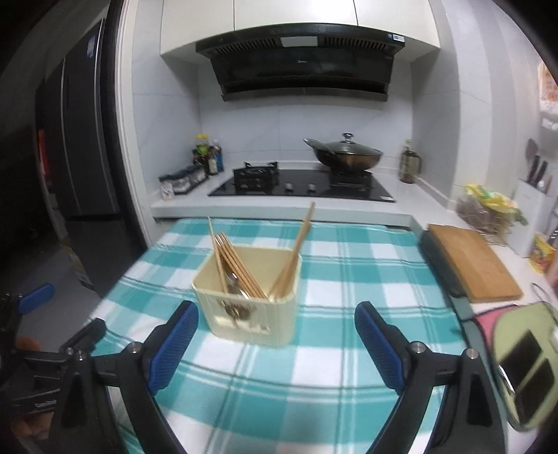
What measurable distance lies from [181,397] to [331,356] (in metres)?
0.260

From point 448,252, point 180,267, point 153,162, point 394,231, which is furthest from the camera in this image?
point 153,162

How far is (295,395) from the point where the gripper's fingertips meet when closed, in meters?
0.240

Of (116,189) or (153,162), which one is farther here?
(153,162)

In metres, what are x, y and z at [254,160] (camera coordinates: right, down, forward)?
(-0.127, -0.485, 1.224)

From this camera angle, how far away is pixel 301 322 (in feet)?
1.266

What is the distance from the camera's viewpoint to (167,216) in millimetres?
817

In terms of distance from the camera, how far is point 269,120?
42.47 inches

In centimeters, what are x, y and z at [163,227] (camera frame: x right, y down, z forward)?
(-50.7, -6.5, 87.5)

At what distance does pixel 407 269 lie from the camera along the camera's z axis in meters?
0.483

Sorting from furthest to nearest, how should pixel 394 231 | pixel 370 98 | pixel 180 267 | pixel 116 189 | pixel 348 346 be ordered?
pixel 370 98, pixel 116 189, pixel 394 231, pixel 180 267, pixel 348 346

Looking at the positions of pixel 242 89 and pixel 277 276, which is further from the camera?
pixel 242 89

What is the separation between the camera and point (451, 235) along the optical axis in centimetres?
46.6

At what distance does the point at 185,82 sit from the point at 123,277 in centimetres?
105.7

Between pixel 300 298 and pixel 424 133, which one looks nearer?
pixel 300 298

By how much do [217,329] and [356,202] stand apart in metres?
0.622

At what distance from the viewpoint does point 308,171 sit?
3.583 feet

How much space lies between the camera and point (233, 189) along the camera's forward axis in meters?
0.885

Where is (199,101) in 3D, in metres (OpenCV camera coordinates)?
(-0.469, -0.863, 1.052)

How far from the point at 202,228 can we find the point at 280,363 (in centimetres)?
55.0

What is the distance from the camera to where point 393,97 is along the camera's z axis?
2.832 ft

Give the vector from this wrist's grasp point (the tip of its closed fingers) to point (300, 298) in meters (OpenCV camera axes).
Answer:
(0.052, 0.084, 0.312)

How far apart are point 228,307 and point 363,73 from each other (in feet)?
3.639

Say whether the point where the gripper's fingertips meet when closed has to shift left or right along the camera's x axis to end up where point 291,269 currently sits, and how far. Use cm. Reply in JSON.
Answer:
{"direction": "right", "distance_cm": 2.6}

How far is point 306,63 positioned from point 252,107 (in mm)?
421

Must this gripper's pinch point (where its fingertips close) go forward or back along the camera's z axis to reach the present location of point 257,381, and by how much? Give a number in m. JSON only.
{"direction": "forward", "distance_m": 0.158}

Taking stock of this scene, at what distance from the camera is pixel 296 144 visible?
113.2 centimetres
